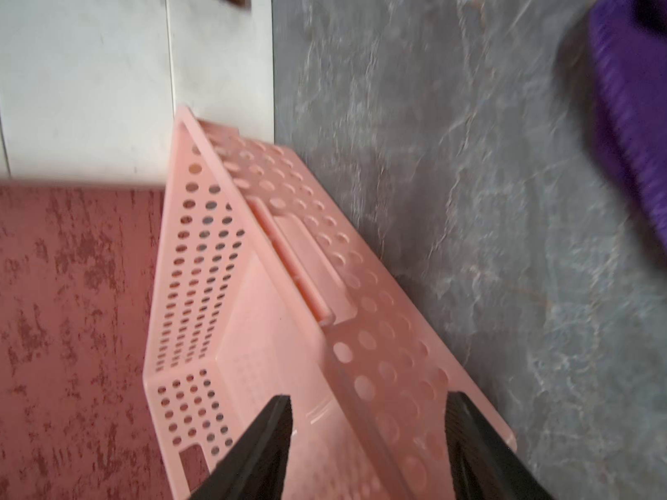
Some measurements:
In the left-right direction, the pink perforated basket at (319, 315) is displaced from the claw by 0.8 inches left.
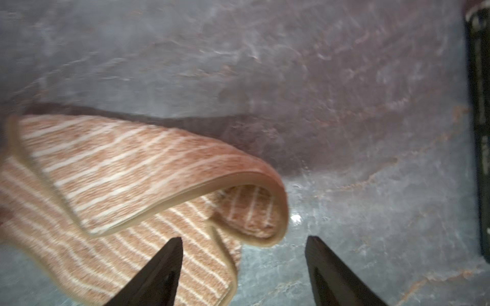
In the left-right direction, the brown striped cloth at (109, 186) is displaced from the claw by 5.0 inches left.
